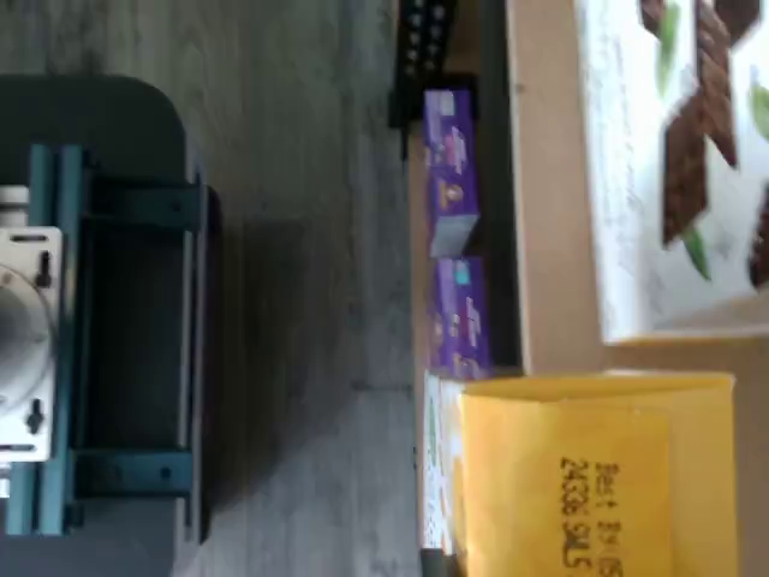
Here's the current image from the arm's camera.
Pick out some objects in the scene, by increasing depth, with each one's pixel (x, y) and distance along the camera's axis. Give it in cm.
white chocolate box: [675, 93], 20.2 cm
teal metal frame: [67, 194], 61.4 cm
purple box: [459, 348], 73.1 cm
purple box: [453, 212], 75.6 cm
black metal bracket: [424, 27], 78.9 cm

